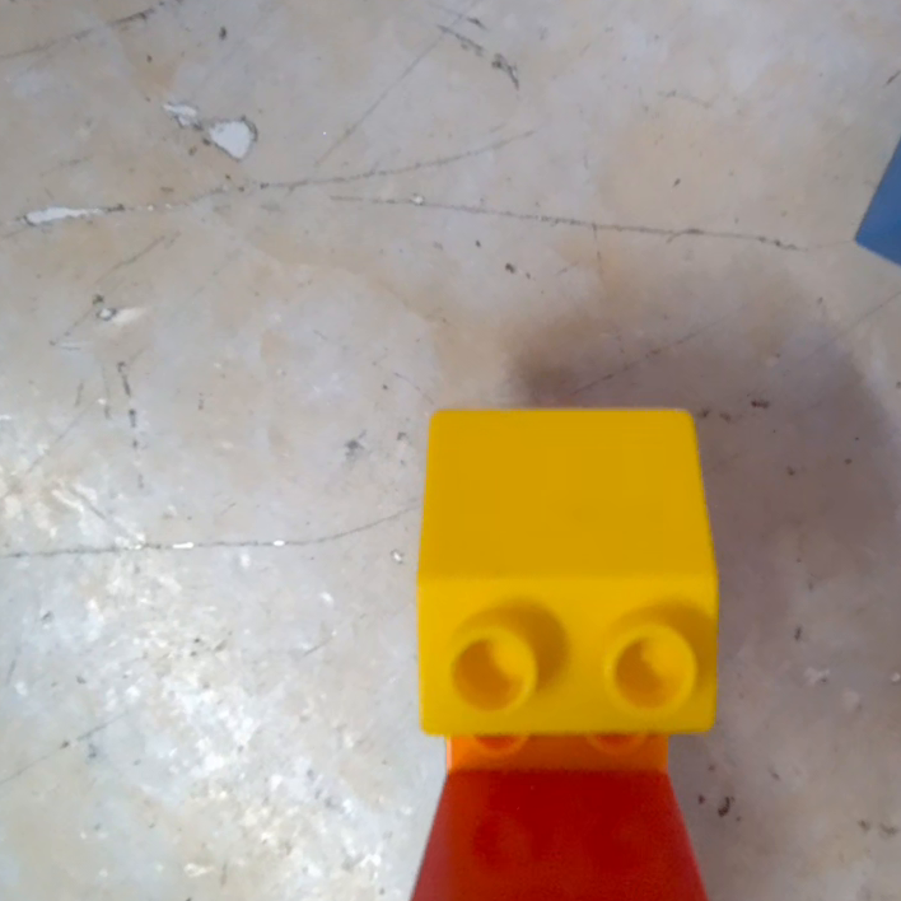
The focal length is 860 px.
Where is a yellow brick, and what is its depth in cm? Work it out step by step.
Pixel: (570, 575)
Edge pixels: (417, 574), (713, 569)
Apparent size = √((713 − 417)² + (574 − 569)²) = 296 px
Physical size ≈ 3.1 cm
Depth = focal length × physical size ÷ apparent size = 860 × 3.1 ÷ 296 = 9.0 cm
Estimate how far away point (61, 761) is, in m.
0.158
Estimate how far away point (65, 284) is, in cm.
14.8
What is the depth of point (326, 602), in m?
0.156
